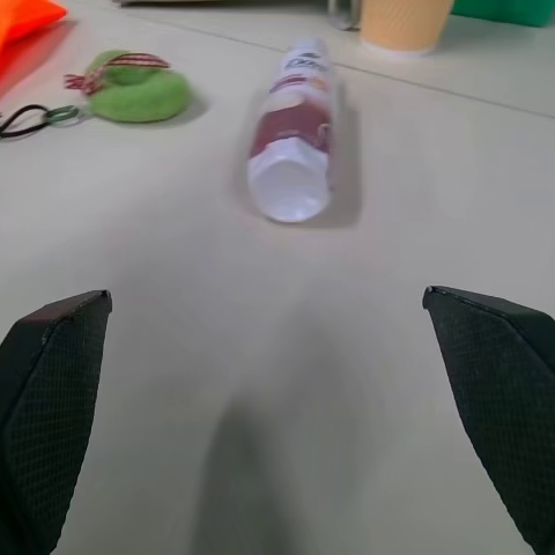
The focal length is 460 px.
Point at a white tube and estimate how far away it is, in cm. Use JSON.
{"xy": [294, 175], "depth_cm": 18.1}
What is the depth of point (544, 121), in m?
0.247
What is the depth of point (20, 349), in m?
0.069
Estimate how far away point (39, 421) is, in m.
0.065
